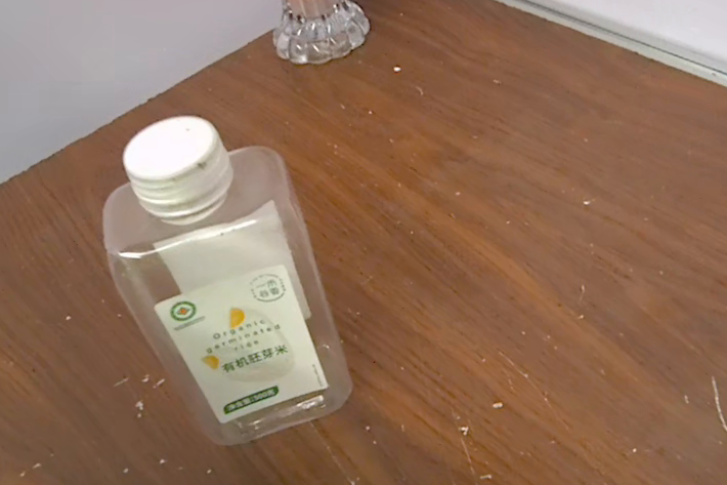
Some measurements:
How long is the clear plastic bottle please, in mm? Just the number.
161
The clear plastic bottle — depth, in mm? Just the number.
289
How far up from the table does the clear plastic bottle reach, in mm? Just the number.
164
